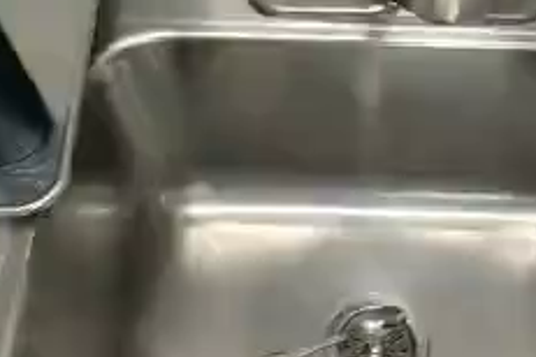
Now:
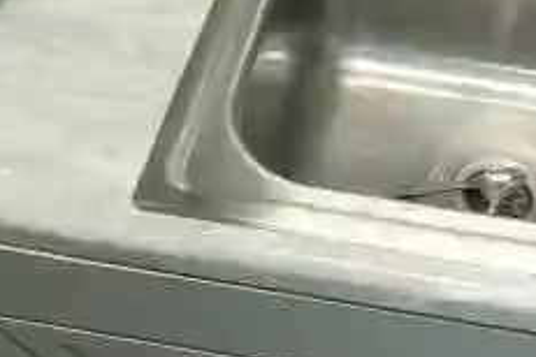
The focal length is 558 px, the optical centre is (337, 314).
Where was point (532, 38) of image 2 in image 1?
[390, 162]
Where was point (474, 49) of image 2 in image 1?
[328, 177]
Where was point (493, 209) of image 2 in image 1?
out of view
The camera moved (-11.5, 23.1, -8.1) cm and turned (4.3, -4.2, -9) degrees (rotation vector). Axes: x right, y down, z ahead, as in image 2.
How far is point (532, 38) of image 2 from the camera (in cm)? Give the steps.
Same point in image 1: (390, 162)
Lens distortion: small
Without the rotation = (390, 162) rotated by (-4.3, 4.2, 9) degrees = (450, 218)
Disparity in y = 218 − 38 = 180 px
Pixels from centre = 218 − 314 = -96 px
Depth = (focal length × move down − pixels from centre × move ahead) ÷ disparity = (558 × 23.1 − (-96) × (-8.1)) ÷ 180 = (12889.8 − 777.6) ÷ 180 = 12112.2 ÷ 180 = 67.3 cm
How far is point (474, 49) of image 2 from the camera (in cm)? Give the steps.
Same point in image 1: (328, 177)
Lens distortion: small
Without the rotation = (328, 177) rotated by (-4.3, 4.2, 9) degrees = (387, 224)
Disparity in y = 224 − 49 = 175 px
Pixels from centre = 224 − 314 = -90 px
Depth = (focal length × move down − pixels from centre × move ahead) ÷ disparity = (558 × 23.1 − (-90) × (-8.1)) ÷ 175 = (12889.8 − 729) ÷ 175 = 12160.8 ÷ 175 = 69.5 cm
